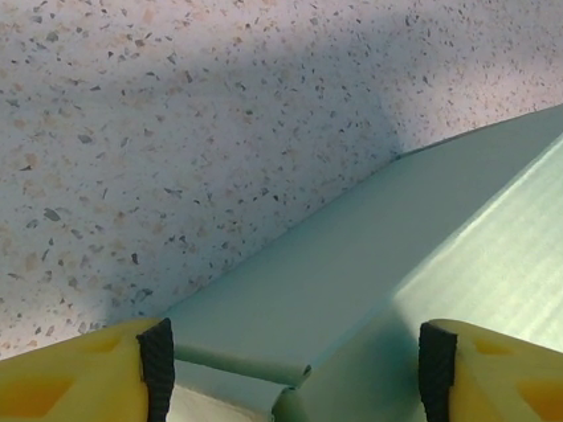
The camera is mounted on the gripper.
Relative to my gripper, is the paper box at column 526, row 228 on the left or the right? right
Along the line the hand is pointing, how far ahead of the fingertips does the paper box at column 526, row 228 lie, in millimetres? 31
